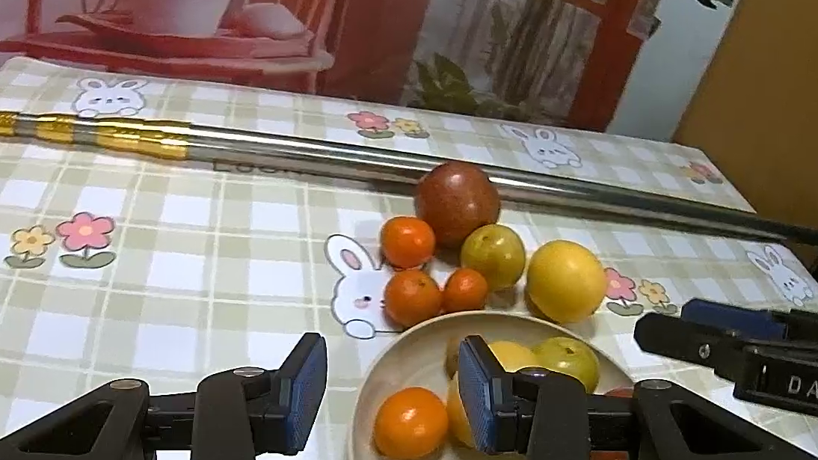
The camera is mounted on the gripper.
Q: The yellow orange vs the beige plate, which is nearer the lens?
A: The beige plate
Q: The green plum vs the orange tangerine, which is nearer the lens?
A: The orange tangerine
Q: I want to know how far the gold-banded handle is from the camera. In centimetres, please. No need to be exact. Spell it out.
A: Forty-three centimetres
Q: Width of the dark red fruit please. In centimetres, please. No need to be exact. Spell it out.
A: Six centimetres
